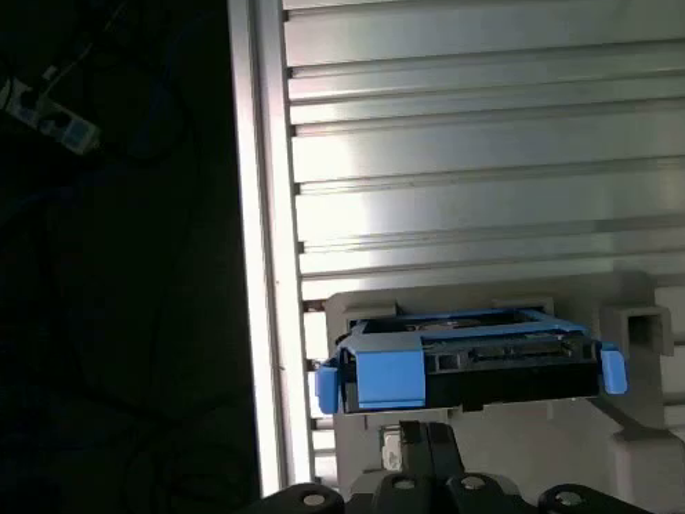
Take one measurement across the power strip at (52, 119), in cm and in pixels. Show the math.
Actual size ≈ 25.8 cm
Edge pixels: (0, 89), (98, 147)
Size in pixels = √((98 - 0)² + (147 - 89)²) = 114 px
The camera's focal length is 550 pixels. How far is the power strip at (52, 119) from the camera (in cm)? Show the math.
Distance from the camera = focal length · actual size / size in pixels = 550 · 25.8 / 114 = 124.5 cm
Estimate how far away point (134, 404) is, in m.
1.202
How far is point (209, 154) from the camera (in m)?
1.213
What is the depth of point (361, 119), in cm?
37.2
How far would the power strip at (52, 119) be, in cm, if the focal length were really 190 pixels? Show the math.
Distance from the camera = focal length · actual size / size in pixels = 190 · 25.8 / 114 = 43.0 cm
